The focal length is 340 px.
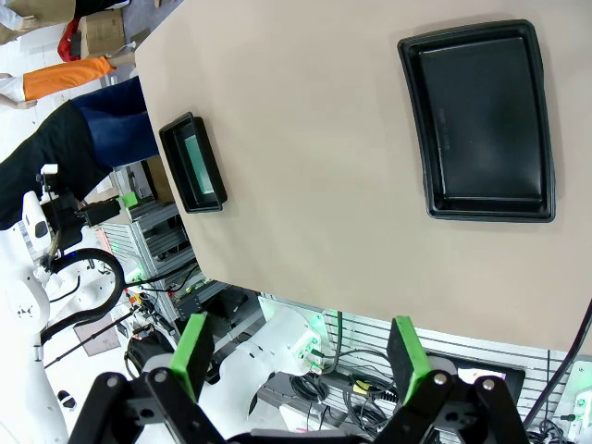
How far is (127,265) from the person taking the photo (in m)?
1.680

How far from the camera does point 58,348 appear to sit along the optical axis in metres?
2.140

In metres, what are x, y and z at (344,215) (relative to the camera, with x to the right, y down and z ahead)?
(0.068, -0.021, 0.456)

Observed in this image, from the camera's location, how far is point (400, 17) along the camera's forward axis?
28.8cm

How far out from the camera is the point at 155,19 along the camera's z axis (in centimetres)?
195.6

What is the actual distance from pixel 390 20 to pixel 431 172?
0.172 meters

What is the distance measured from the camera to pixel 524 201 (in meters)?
0.282

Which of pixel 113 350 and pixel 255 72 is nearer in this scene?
pixel 255 72

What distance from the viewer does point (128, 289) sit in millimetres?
1815

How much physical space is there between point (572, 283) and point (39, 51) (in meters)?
3.865

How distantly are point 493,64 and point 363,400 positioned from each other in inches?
34.22

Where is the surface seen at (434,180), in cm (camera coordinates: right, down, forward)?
(14.6, -5.3, 32.4)

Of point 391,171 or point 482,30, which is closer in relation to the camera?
point 482,30

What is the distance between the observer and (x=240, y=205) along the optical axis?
0.601 m

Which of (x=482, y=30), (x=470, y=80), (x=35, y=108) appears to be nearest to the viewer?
(x=482, y=30)

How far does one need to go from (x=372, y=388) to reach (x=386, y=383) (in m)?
0.040

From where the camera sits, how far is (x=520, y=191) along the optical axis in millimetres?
285
